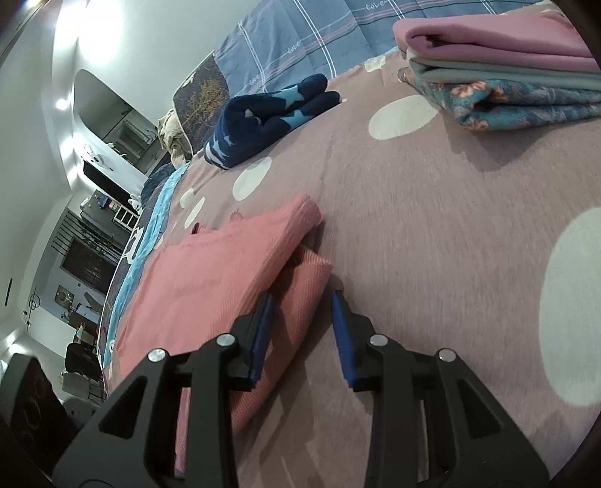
[INFO] camera range to pixel [180, 89] (cm): 105.2
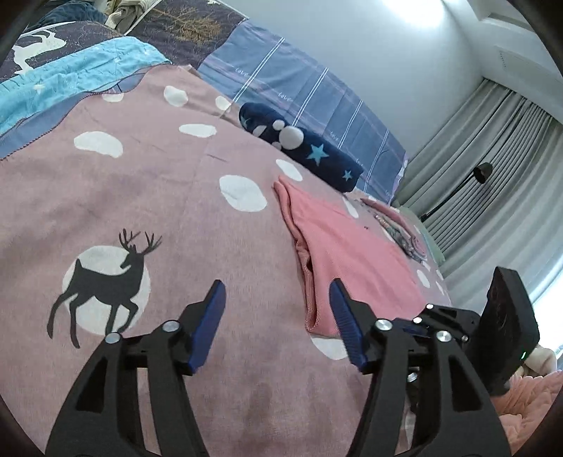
[INFO] camera range to pixel [165, 295] (cm): 12.7
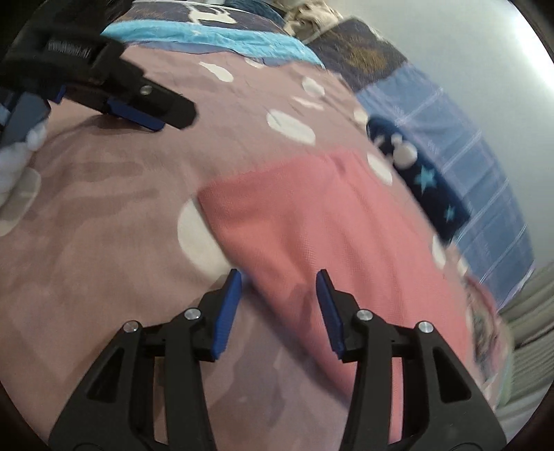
[INFO] camera range to pixel [351, 92] (cm): 63.3
